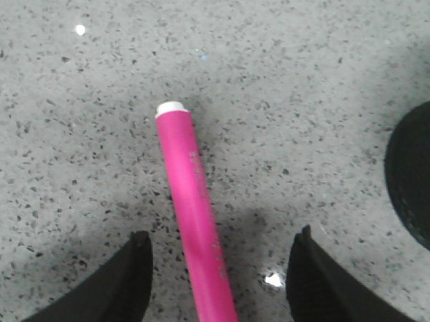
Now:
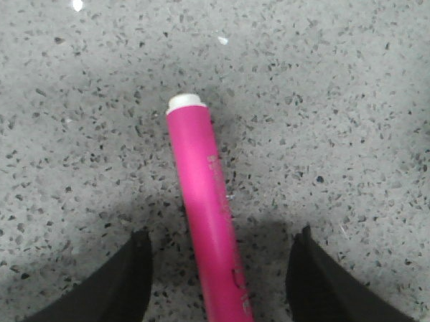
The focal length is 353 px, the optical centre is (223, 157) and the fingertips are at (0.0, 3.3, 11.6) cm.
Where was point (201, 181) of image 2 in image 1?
[184, 172]
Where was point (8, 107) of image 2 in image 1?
[23, 115]
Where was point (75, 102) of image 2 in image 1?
[79, 110]
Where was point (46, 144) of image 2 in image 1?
[55, 145]
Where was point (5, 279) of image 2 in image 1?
[22, 257]
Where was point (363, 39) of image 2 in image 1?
[319, 55]
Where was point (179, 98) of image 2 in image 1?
[165, 105]
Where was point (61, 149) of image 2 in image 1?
[68, 149]
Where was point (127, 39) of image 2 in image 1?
[122, 57]
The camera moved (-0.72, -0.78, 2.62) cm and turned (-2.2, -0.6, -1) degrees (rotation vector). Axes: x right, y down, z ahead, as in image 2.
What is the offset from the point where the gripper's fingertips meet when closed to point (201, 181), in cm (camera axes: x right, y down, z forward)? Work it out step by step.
In image 1: (184, 172)
Lens distortion: small
Corrected for the turn = (184, 172) rotated by (2.2, 0.6, 1) degrees = (188, 158)
Parallax in y = 158 − 181 = -23 px
Pixels from centre = 158 − 157 = 1 px
Depth = (focal length × move down − pixels from centre × move ahead) / parallax = (353 × (-0.78) − 1 × 2.62) / (-23) = (-275.34 − 2.62) / (-23) = -277.96 / (-23) = 12.1 cm
Right of the camera = (x − centre x) × depth / focal length = (201 − 223) × 12.1 / 353 = -0.8 cm
Down from the camera = (y − centre y) × depth / focal length = (181 − 157) × 12.1 / 353 = 0.8 cm
From the fingertips = (right, down, depth) − fingertips = (-0.8, 0.8, 12.1) − (0.0, 3.3, 11.6) = (-0.8, -2.5, 0.5) cm
Would closing now pinch that exact spot? no
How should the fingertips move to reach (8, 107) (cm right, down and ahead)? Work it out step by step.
In image 1: (23, 115)
Lens distortion: small
Corrected for the turn = (23, 115) rotated by (2.2, 0.6, 1) degrees = (28, 98)
Parallax in x = 28 − 8 = 20 px
Pixels from centre = 28 − 223 = -195 px
Depth = (focal length × move right − pixels from centre × move ahead) / parallax = (353 × (-0.72) − (-195) × 2.62) / 20 = (-254.16 − (-510.9)) / 20 = 256.74 / 20 = 12.8 cm
Right of the camera = (x − centre x) × depth / focal length = (8 − 223) × 12.8 / 353 = -7.8 cm
Down from the camera = (y − centre y) × depth / focal length = (107 − 157) × 12.8 / 353 = -1.8 cm
From the fingertips = (right, down, depth) − fingertips = (-7.8, -1.8, 12.8) − (0.0, 3.3, 11.6) = (-7.8, -5.1, 1.2) cm
Would closing now pinch that exact spot? no
